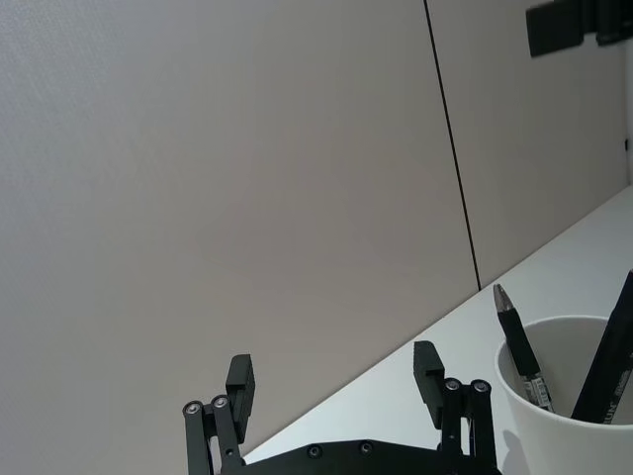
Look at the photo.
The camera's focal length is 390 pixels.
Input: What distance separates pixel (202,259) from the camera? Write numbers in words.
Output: Thirty-three centimetres.
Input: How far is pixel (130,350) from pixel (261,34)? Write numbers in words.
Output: Twenty-eight centimetres.
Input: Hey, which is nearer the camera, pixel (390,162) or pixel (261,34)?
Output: Pixel (261,34).
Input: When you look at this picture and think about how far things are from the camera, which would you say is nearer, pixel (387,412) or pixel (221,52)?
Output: Pixel (221,52).
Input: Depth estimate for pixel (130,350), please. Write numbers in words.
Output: Thirty-one centimetres.
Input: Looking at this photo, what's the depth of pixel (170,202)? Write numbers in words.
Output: Thirty-one centimetres.
